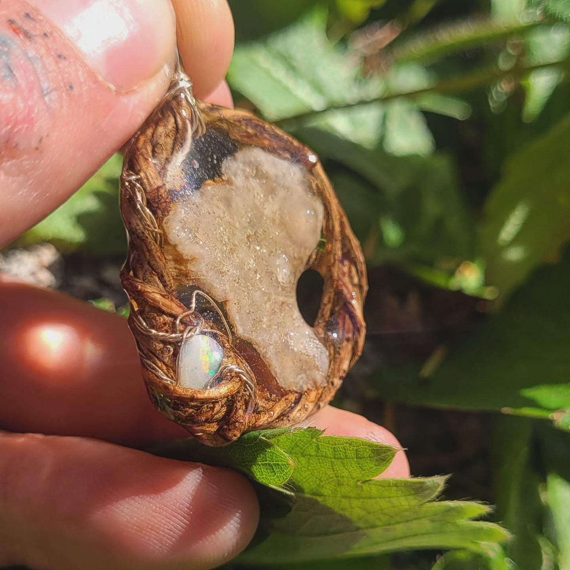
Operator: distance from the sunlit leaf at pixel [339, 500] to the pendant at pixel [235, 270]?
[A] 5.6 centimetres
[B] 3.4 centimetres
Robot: B
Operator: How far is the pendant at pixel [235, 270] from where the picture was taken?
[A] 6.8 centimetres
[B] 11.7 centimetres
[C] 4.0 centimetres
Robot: B
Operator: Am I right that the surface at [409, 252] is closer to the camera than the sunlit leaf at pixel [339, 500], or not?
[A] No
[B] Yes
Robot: A
